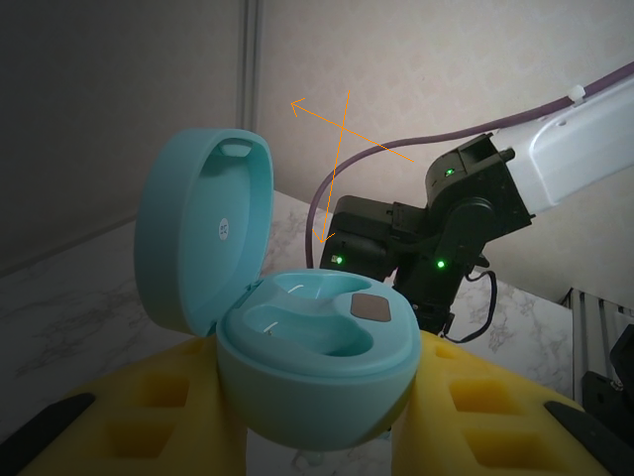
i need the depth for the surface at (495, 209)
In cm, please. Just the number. 27.8
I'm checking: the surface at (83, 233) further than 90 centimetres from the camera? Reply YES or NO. NO
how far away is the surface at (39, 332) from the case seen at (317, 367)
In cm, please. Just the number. 51.2
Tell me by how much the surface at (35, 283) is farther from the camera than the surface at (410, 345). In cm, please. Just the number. 44.1
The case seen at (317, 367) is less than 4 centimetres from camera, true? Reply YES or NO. NO
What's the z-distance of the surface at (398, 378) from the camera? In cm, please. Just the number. 6.6
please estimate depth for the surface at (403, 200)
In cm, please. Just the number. 77.8
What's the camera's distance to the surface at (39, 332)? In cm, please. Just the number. 44.9
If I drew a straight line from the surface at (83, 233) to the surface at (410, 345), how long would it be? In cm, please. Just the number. 70.0
